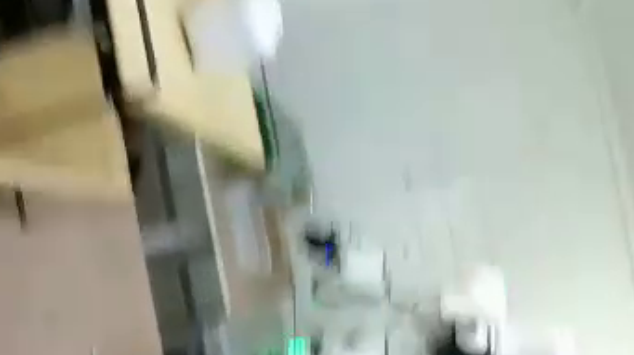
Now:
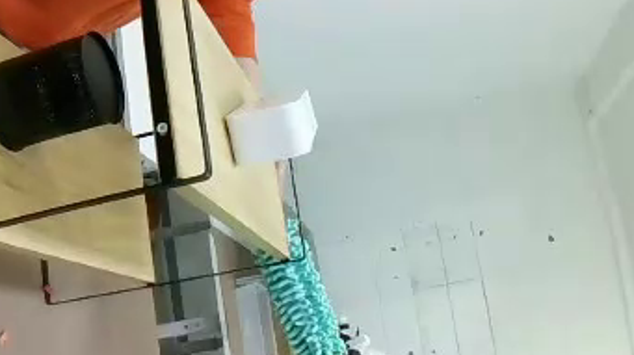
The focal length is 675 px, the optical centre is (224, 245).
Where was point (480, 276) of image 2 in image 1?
[474, 174]
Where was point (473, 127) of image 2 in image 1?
[461, 25]
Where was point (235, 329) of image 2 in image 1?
[227, 239]
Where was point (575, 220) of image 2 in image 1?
[568, 117]
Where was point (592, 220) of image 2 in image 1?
[585, 117]
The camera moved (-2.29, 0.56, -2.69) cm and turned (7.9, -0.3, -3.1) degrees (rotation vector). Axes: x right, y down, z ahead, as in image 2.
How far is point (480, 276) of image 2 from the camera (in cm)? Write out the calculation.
Match in image 1: (474, 174)
Lens distortion: too large to triangulate
Estimated depth ~ 348.3 cm
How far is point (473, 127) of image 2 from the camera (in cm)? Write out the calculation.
Match in image 1: (461, 25)
Lens distortion: too large to triangulate
Estimated depth ~ 354.0 cm
